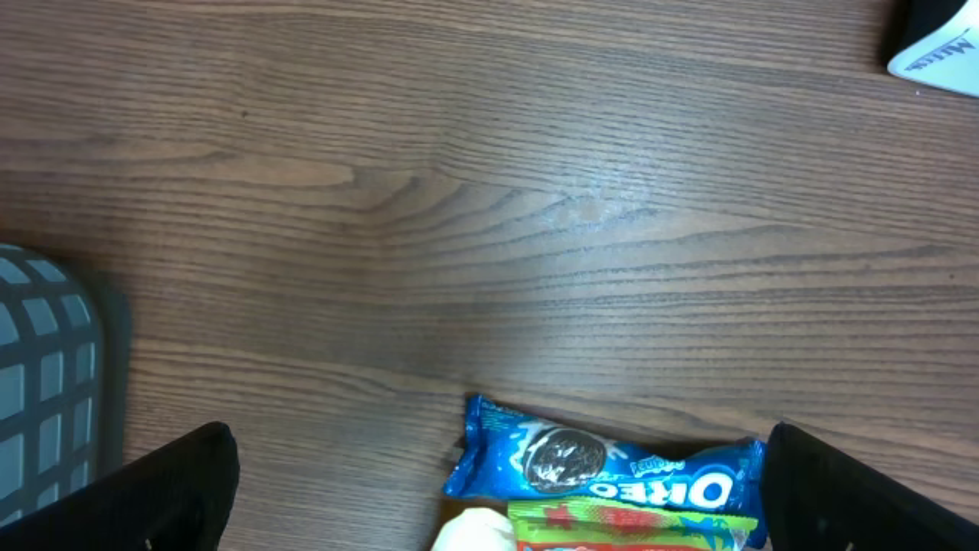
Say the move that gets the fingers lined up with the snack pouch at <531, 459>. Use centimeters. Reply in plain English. The alignment correction needed for the snack pouch at <531, 459> in the end effector's frame is 2.3 cm right and 14.4 cm down.
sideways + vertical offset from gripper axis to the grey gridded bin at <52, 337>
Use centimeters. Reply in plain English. The alignment correction needed for the grey gridded bin at <52, 337> in the tool frame is 20.9 cm left and 5.7 cm down.
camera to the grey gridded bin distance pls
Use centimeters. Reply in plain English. The distance between the lens and the grey gridded bin is 23.5 cm.
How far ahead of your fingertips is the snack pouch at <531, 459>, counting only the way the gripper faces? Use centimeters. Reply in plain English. Along the gripper's pointing direction, the snack pouch at <531, 459> lies ahead of the fingertips by 13.5 cm.
